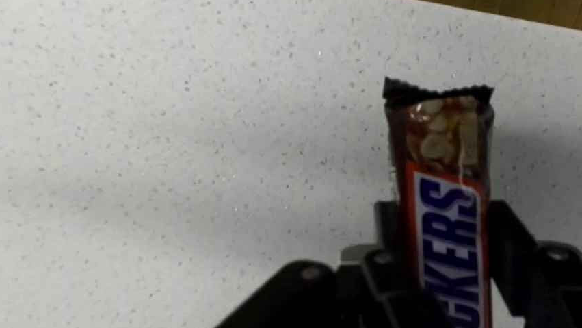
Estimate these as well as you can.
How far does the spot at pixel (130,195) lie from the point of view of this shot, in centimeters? 36.0 centimeters.
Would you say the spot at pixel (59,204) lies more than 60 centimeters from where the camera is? No.
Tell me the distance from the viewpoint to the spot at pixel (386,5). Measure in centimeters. 29.9 centimeters.
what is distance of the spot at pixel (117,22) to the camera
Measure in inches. 12.8 inches.
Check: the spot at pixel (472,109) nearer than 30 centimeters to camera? Yes.
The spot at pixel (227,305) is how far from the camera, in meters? 0.380 meters.
